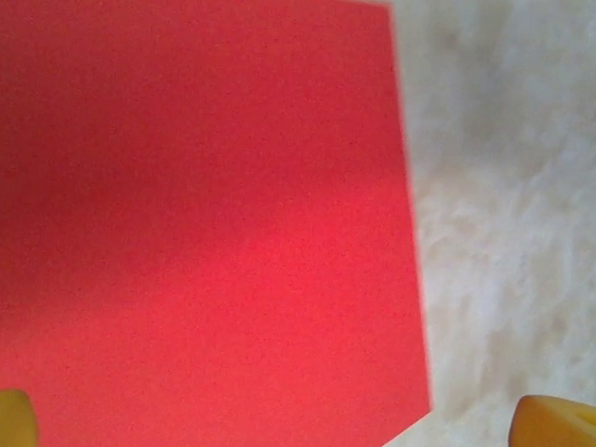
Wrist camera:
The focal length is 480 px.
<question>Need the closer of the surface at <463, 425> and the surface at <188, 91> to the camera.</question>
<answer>surface at <188, 91></answer>
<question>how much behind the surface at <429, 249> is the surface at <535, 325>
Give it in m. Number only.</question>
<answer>0.079</answer>
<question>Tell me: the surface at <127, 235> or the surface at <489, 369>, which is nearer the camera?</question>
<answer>surface at <127, 235></answer>
